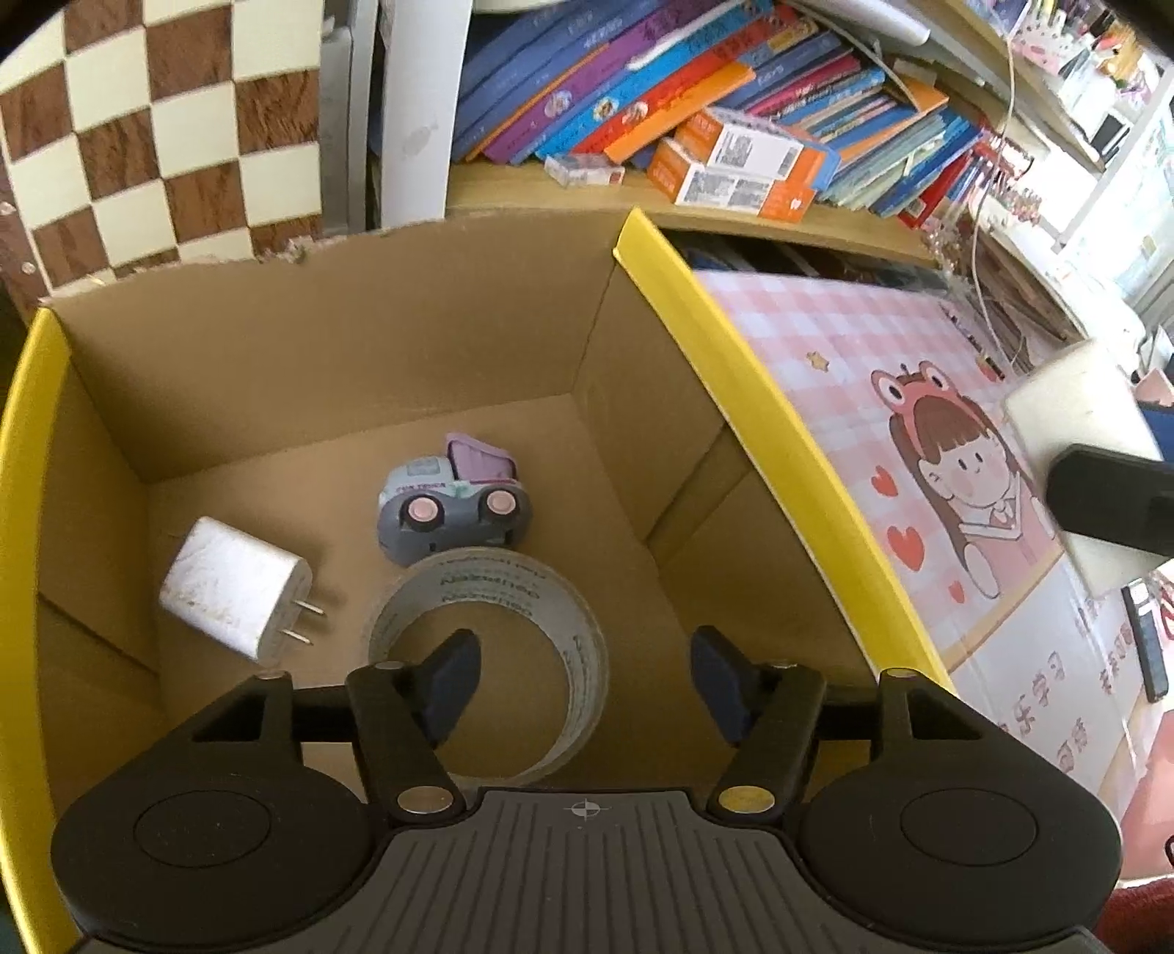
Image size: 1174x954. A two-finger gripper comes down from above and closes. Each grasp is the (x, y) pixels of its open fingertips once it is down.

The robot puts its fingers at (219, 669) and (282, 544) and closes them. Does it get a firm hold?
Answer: Yes

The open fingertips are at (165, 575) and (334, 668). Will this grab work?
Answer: Yes

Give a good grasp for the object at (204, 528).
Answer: [[219, 677], [285, 539]]

